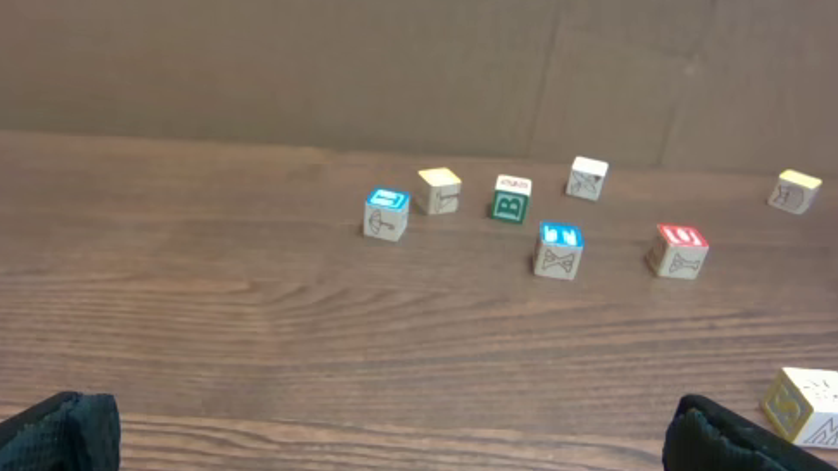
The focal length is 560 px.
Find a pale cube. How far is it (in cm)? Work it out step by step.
Location: (561, 244)
Edge pixels: (554, 276), (564, 224)
Size in the image = sqrt((564 - 554)^2 + (276 - 224)^2) = 53 px
Real size ≈ 4.0 cm
Distance from the camera = focal length * real size / size in the image = 560 * 4.0 / 53 = 42.3 cm
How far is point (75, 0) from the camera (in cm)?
57.6
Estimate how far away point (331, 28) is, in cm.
56.8
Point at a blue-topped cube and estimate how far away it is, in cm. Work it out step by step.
Location: (388, 200)
Edge pixels: (383, 238), (389, 190)
Size in the image = sqrt((389 - 383)^2 + (238 - 190)^2) = 48 px
Real size ≈ 3.9 cm
Distance from the camera = focal length * real size / size in the image = 560 * 3.9 / 48 = 45.5 cm
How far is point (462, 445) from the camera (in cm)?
28.8
